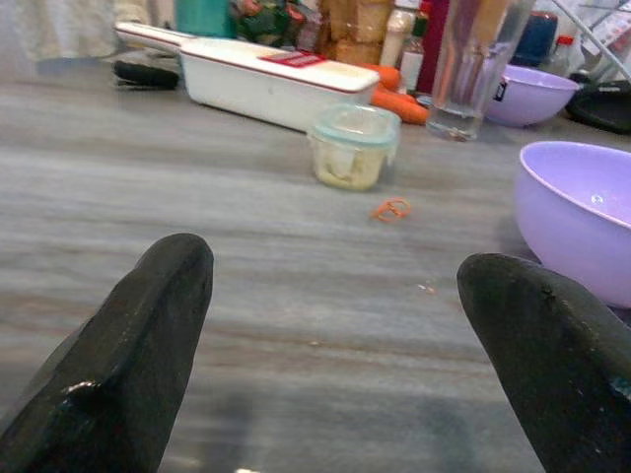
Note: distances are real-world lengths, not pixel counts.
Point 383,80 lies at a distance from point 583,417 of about 20.9 inches.
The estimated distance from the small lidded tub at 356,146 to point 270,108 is 6.2 inches.
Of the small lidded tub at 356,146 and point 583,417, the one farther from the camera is the small lidded tub at 356,146.
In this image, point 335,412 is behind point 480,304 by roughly 2.0 inches.
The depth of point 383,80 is 21.1 inches.
